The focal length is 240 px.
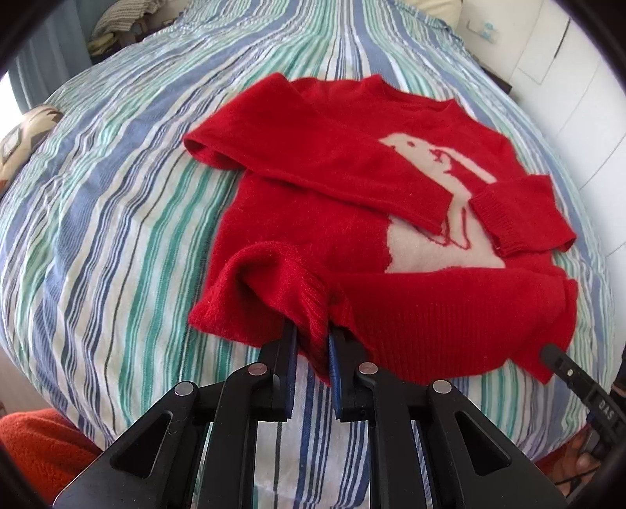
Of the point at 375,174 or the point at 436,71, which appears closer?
the point at 375,174

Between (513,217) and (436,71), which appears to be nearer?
(513,217)

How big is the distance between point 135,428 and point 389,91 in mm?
396

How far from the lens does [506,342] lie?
4.67 inches

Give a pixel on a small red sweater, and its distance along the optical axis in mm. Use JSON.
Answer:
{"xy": [351, 203], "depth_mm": 173}

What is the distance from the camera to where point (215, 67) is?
0.977 feet

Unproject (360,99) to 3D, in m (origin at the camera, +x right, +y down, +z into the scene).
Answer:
(0.064, -0.199, 0.248)

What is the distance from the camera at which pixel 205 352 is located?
12.7cm

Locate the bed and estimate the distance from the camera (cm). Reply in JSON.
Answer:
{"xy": [117, 219], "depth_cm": 15.6}

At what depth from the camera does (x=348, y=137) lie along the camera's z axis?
0.669 feet

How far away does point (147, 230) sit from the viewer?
0.155 meters

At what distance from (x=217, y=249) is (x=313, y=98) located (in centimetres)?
21.2

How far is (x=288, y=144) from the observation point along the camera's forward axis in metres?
0.188

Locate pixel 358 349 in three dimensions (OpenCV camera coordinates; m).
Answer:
(0.019, 0.035, 0.088)

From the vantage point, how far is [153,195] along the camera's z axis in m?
0.170

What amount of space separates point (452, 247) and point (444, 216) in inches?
1.13

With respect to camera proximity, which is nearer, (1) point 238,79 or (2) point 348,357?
(2) point 348,357

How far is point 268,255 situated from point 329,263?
4.9 centimetres

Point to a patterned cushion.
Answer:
(24,137)

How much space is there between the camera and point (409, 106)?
26.1cm
